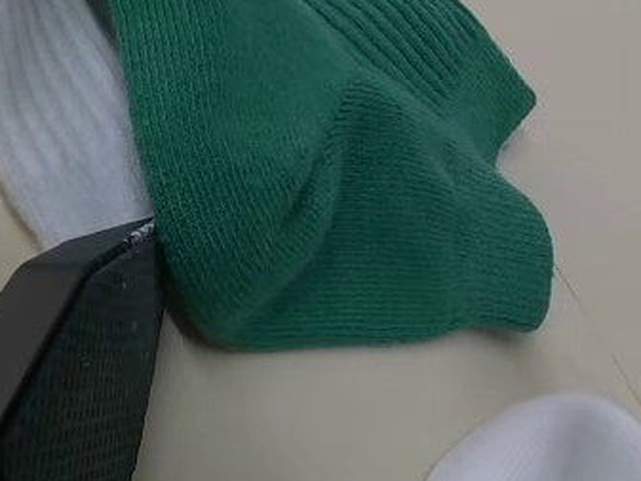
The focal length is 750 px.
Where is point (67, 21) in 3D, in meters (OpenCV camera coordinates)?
(-0.036, -0.031, 0.106)

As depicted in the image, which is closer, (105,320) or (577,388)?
(105,320)

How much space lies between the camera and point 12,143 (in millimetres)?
99

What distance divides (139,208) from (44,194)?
0.012 metres

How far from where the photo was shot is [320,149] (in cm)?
11.3

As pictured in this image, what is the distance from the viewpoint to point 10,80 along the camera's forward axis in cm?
10.0

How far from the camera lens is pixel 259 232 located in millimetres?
102

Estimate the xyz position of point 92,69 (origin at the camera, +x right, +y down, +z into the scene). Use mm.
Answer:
(-32, -24, 106)

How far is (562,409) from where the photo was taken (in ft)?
0.422

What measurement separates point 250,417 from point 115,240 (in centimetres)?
3.5

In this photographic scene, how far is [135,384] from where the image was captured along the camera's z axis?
0.285 feet

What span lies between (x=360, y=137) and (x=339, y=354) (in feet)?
0.113

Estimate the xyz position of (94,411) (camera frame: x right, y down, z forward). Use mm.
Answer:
(-22, 16, 76)

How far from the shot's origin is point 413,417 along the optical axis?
12.3cm

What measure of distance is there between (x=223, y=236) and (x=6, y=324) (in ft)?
0.113

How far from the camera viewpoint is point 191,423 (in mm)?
103

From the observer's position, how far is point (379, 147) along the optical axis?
0.396 feet

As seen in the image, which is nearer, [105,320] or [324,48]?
[105,320]

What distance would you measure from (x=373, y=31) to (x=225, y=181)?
0.061 metres

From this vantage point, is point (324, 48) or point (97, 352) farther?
point (324, 48)
